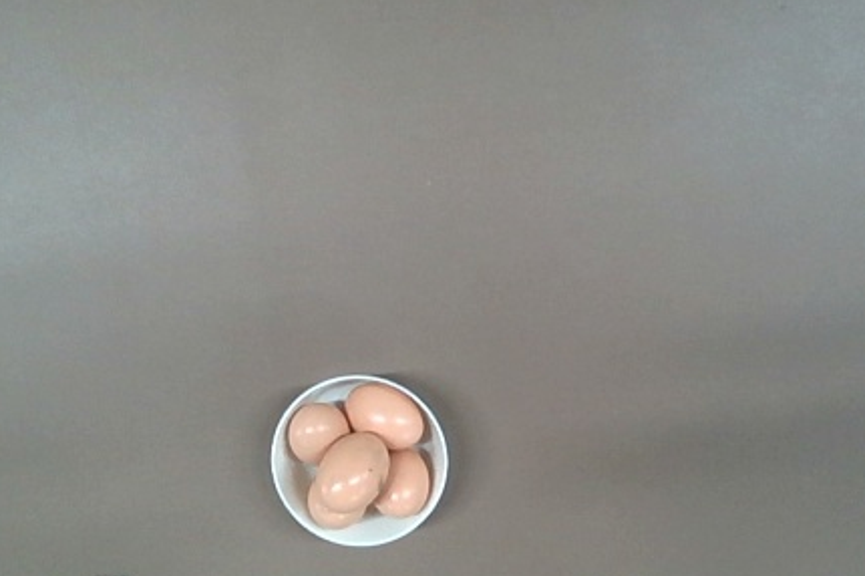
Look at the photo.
**Question:** Width of the bowl located at x=294, y=476 please.
A. 61 mm
B. 120 mm
**Answer:** B

**Question:** Width of the brown egg located at x=357, y=464 please.
A. 92 mm
B. 157 mm
C. 54 mm
**Answer:** C

**Question:** how far the brown egg located at x=357, y=464 from the bowl located at x=294, y=476
A. 67 mm
B. 126 mm
C. 239 mm
**Answer:** A

